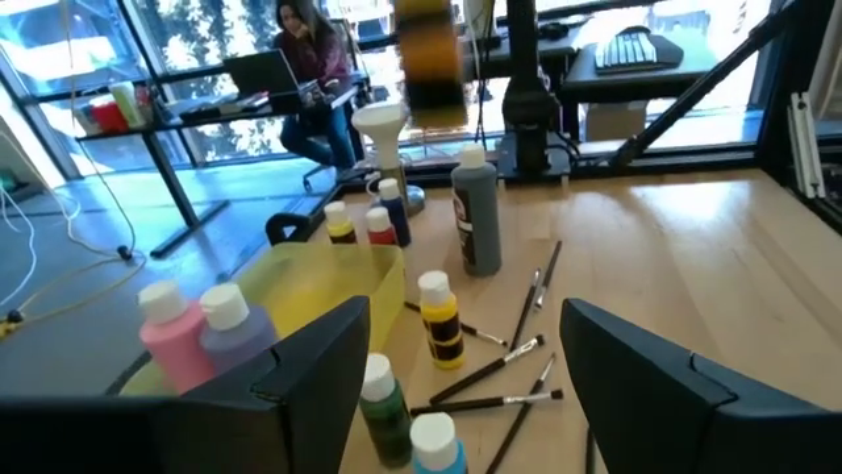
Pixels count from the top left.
**Question:** Estimate how much forward motion is left before the fingertips draw even with the yellow bottle at (440, 311).
**Answer:** 24.2 centimetres

